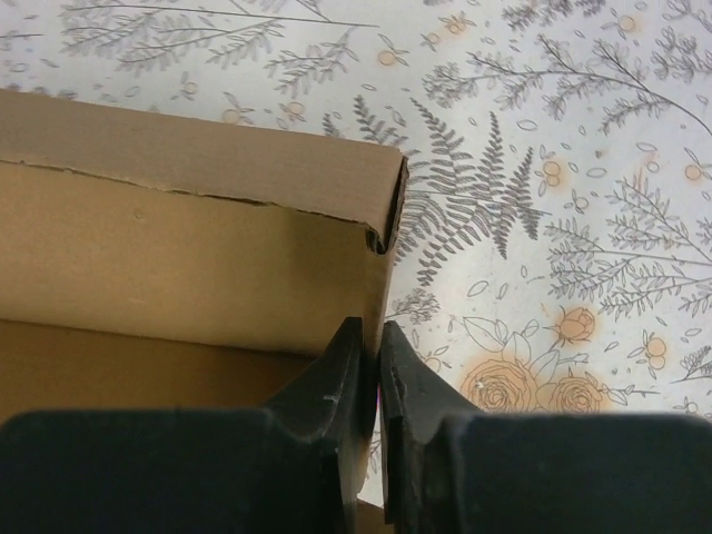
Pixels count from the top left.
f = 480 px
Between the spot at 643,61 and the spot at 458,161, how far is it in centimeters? Approximately 11.9 cm.
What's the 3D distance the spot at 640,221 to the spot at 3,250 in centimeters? Roughly 28.8 cm.
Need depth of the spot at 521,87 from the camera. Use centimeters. About 25.7 cm from the camera.
